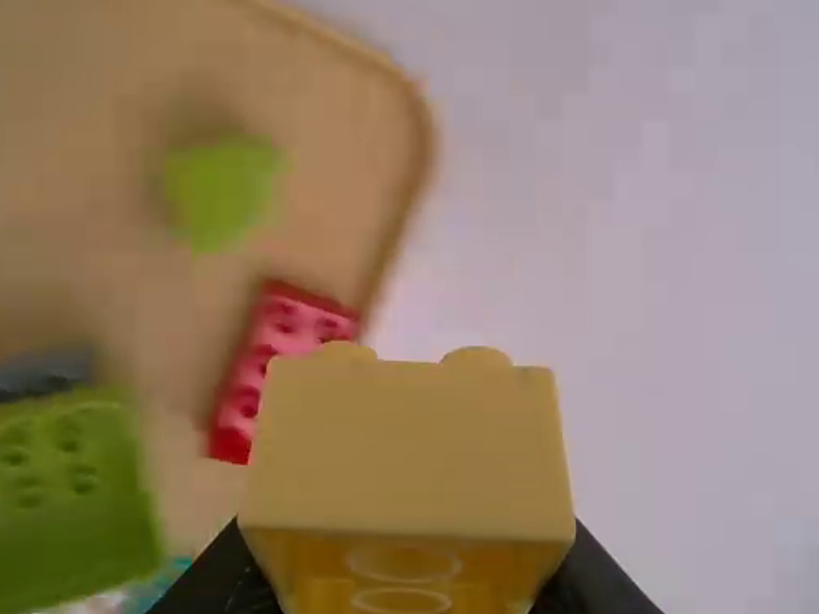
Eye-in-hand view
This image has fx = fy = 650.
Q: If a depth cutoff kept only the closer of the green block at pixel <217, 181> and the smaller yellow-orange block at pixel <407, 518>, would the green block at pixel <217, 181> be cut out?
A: yes
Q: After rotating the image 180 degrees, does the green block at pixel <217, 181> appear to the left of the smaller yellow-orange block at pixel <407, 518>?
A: no
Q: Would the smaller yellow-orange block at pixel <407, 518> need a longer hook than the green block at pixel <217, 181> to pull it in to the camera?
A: no
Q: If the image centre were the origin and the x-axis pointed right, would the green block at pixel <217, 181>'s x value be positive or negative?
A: negative
